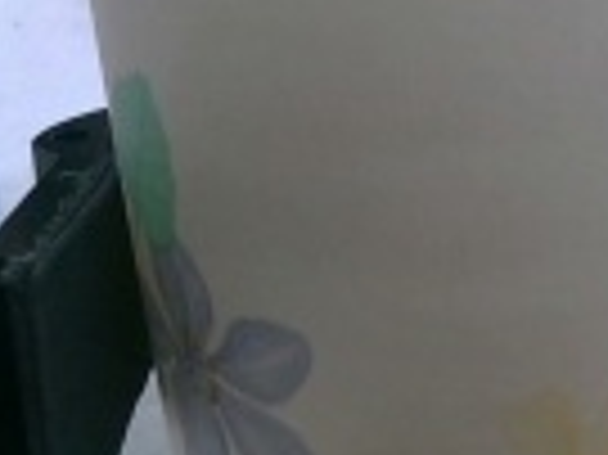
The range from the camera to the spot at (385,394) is 6.9 centimetres.
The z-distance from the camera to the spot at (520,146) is 5.9 centimetres.
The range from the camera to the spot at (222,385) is 7.7 centimetres.
